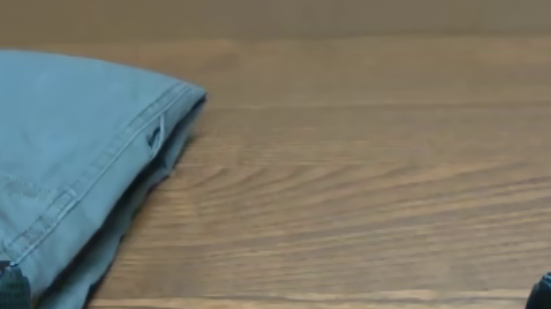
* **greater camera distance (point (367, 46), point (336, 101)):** point (367, 46)
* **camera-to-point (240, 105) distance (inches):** 19.2
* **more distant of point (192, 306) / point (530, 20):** point (530, 20)
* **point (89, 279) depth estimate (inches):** 11.8
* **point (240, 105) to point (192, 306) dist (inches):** 8.8
